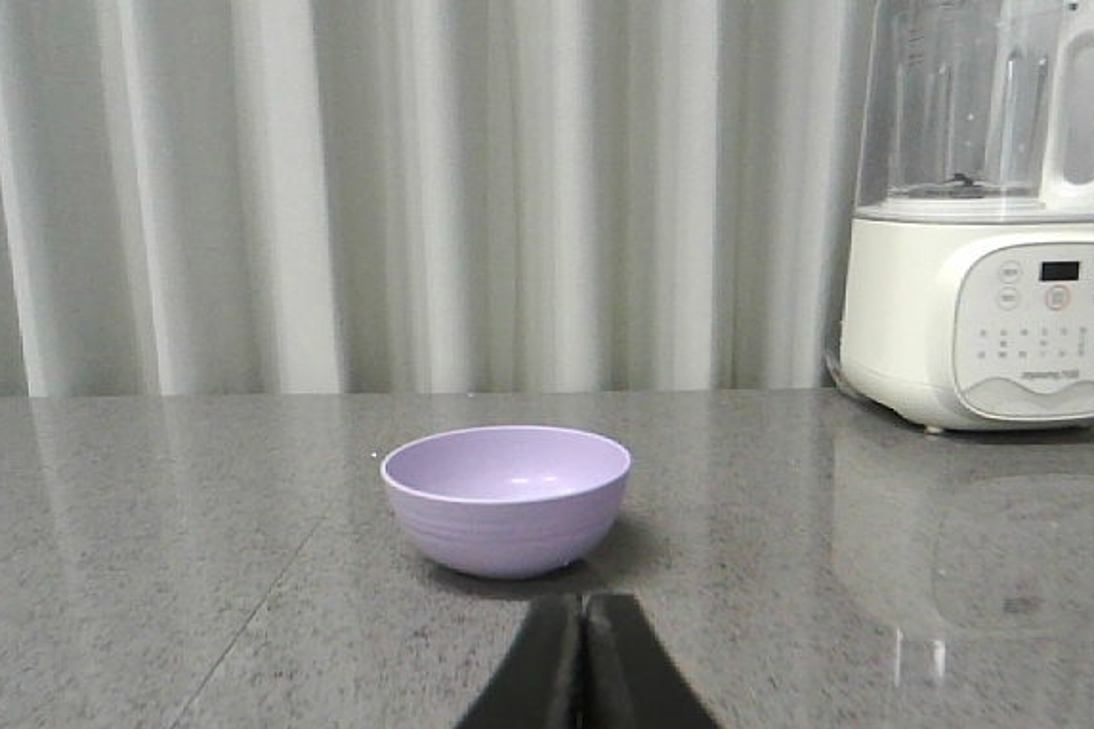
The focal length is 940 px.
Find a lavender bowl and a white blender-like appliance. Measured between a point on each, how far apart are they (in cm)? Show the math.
Lavender bowl: pixel (483, 472), depth ≈ 55.6 cm
White blender-like appliance: pixel (997, 306), depth ≈ 68.5 cm
Offset in the image plane ≈ 37.4 cm
Depth offset = 68.5 - 55.6 = 12.9 cm
Straight-line distance = sqrt(offset in the image plane^2 + depth offset^2) = sqrt(37.4^2 + 12.9^2) = 39.6 cm
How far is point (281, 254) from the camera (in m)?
0.888
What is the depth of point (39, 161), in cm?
86.1
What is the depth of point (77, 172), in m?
0.884
